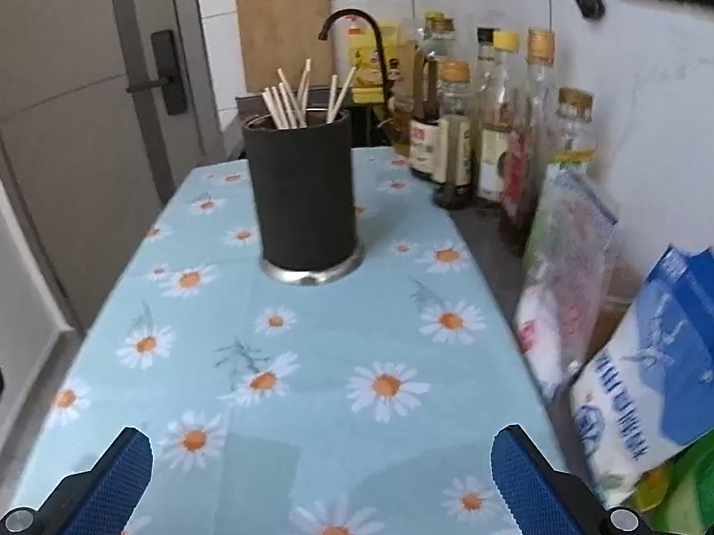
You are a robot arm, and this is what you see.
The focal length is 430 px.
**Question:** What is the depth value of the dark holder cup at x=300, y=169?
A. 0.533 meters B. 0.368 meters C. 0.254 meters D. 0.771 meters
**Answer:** B. 0.368 meters

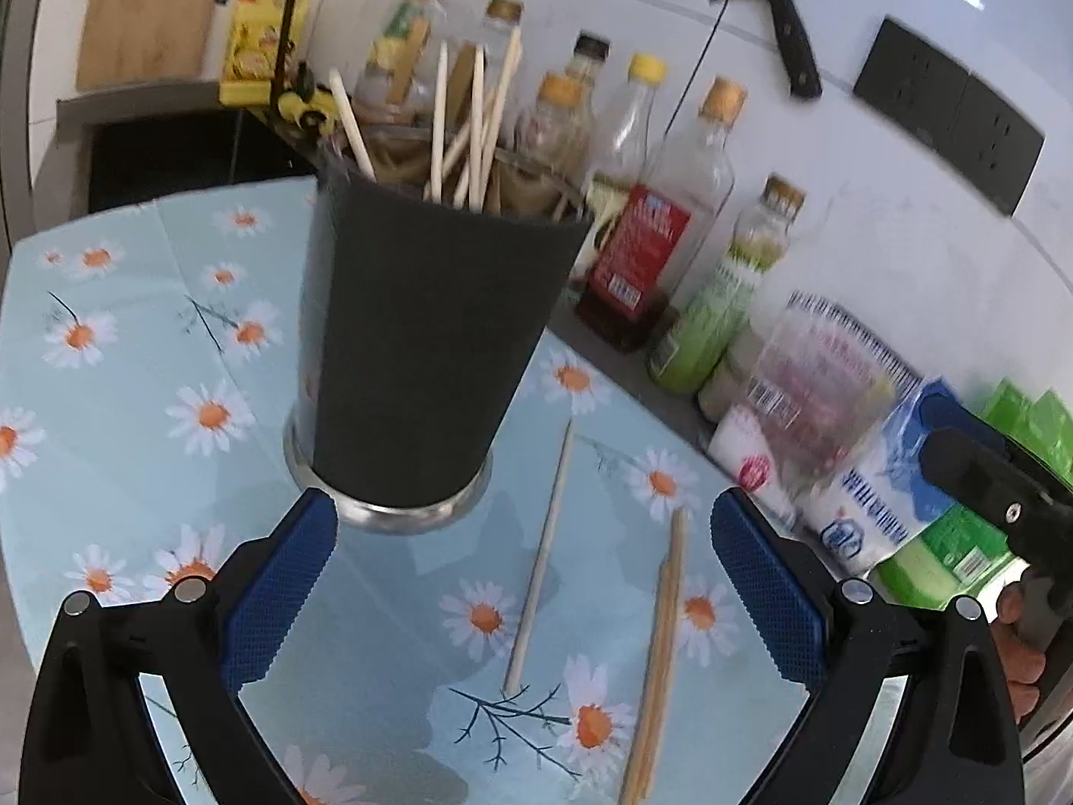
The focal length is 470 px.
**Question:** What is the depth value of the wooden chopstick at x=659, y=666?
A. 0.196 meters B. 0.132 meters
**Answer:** A. 0.196 meters

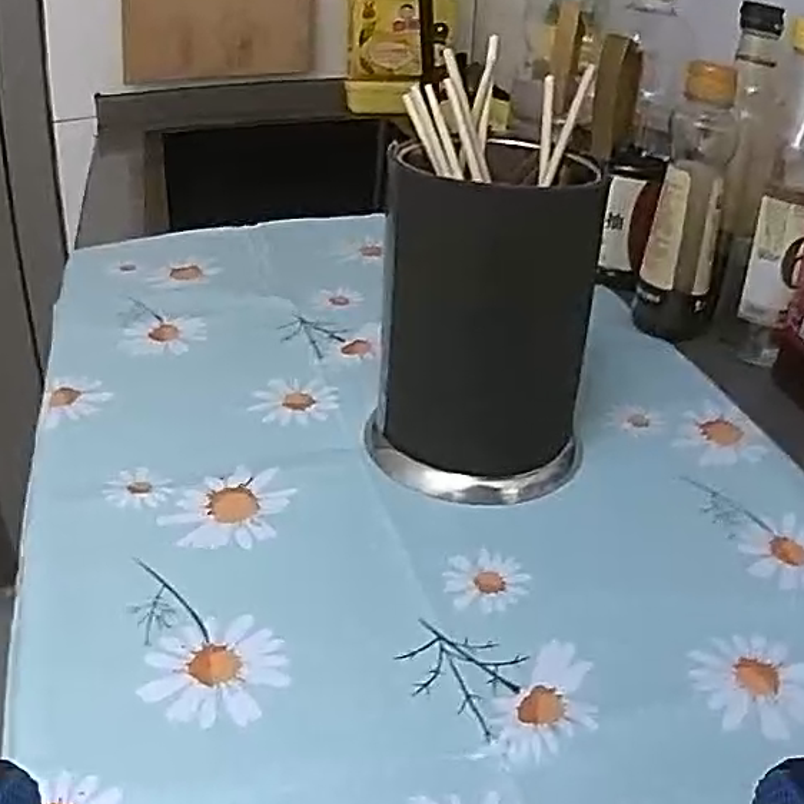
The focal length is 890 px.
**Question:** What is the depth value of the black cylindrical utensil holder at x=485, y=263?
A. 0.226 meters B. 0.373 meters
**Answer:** B. 0.373 meters

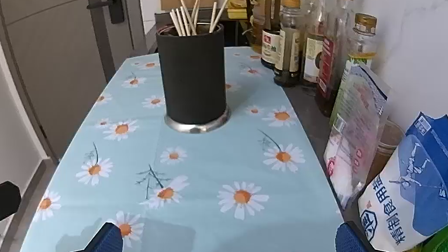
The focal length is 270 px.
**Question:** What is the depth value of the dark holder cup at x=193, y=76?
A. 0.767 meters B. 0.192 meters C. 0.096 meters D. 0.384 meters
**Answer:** D. 0.384 meters

